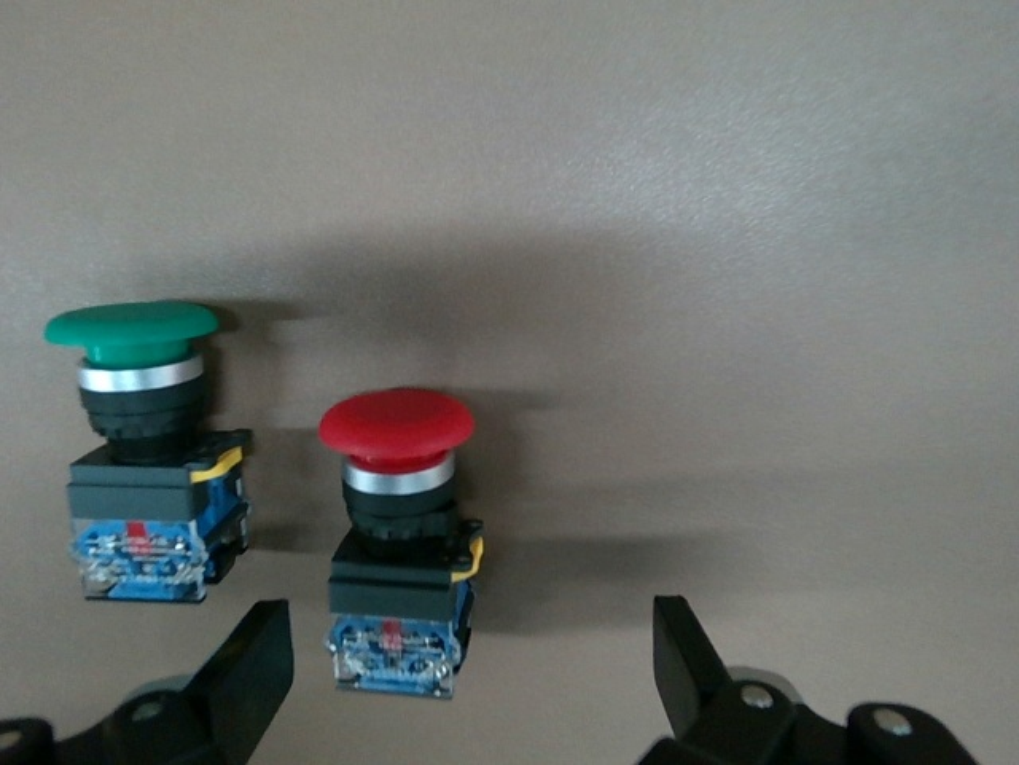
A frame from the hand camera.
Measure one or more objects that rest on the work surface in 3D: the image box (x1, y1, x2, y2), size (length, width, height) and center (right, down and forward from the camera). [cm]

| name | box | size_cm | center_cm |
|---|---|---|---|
| green push button switch | [45, 301, 218, 370] | [3.2, 1.5, 3.0] | [-9.5, -1.3, 16.3] |
| red push button switch | [318, 389, 474, 473] | [3.6, 1.6, 3.0] | [-2.8, 1.2, 16.2] |

